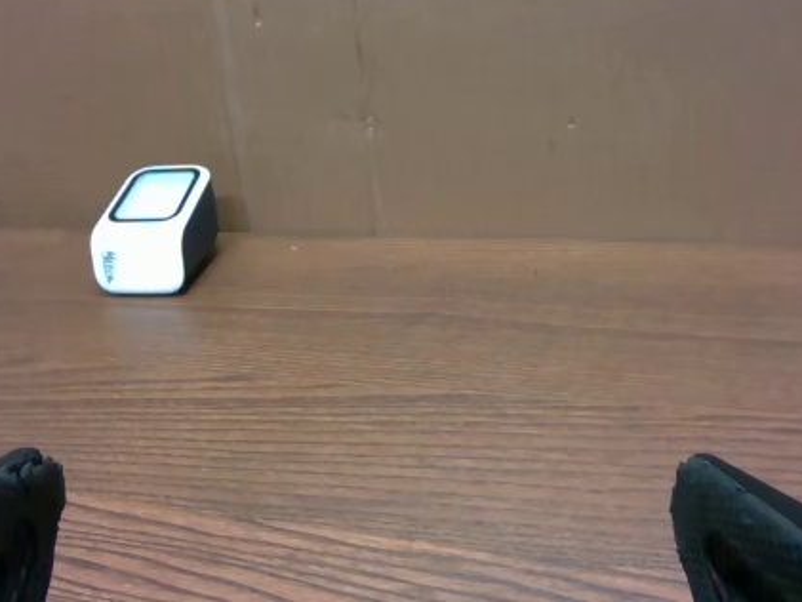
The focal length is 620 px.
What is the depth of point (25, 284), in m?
0.617
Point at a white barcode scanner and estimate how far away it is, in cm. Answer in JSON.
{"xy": [153, 231], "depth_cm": 55.0}
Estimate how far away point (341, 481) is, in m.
0.346
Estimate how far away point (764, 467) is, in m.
0.330
